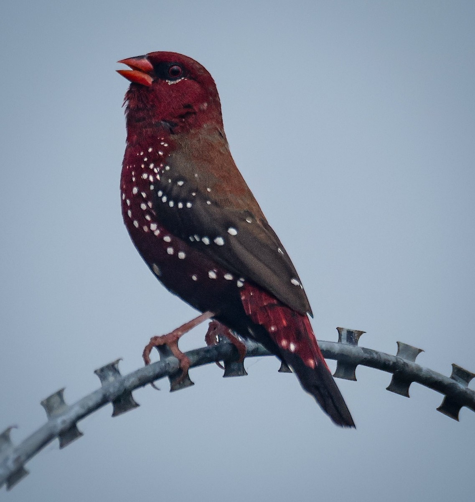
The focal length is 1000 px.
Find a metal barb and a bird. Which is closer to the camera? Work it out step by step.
Metal barb: pixel (57, 410), depth ≈ 19.6 cm
Bird: pixel (209, 221), depth ≈ 24.3 cm
Comparison: 19.6 < 24.3
Closer: metal barb
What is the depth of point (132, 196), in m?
0.249
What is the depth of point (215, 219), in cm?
24.3
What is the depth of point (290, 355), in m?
0.231
